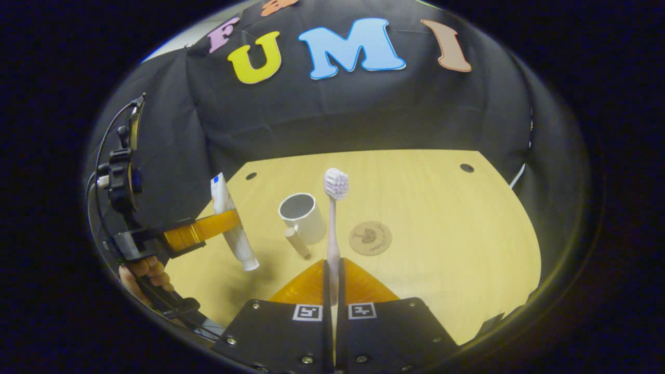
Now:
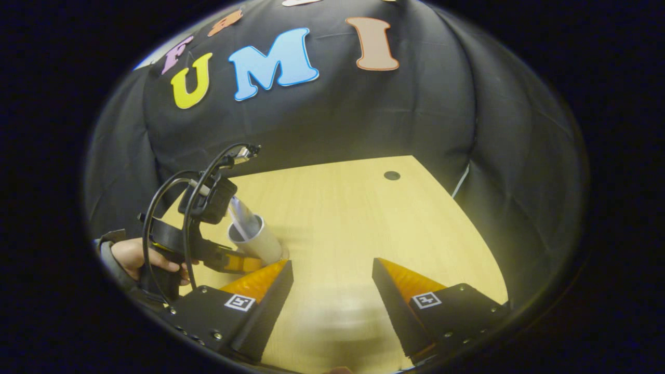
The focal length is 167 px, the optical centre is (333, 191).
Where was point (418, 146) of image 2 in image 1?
[484, 144]
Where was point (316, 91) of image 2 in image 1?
[401, 79]
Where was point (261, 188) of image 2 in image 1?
[341, 168]
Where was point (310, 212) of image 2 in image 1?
[401, 195]
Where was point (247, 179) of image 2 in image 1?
[322, 158]
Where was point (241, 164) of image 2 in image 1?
[313, 143]
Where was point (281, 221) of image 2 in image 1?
[373, 201]
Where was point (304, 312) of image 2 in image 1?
[404, 291]
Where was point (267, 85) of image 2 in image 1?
[349, 67]
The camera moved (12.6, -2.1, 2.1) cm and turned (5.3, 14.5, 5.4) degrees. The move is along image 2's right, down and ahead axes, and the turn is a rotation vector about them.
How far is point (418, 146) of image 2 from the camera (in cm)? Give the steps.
Same point in image 1: (484, 144)
Lens distortion: too large to triangulate
Depth ~ 55.2 cm
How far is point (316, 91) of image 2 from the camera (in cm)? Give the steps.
Same point in image 1: (401, 79)
Lens distortion: too large to triangulate
Depth ~ 44.4 cm
